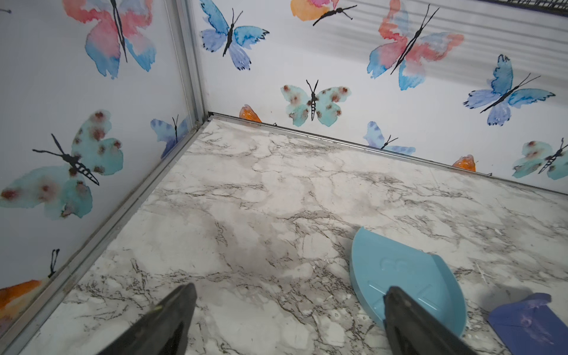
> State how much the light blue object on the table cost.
I can't tell its price from the photo.
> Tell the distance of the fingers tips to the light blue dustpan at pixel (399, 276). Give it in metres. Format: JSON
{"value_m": 0.239}
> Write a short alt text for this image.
A light blue object and a purple-blue item sit on a marble-patterned surface bordered by butterfly-printed walls.
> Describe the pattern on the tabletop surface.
White marble with grey-brown veins
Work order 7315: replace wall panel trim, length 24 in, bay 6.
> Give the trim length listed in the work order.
24 in
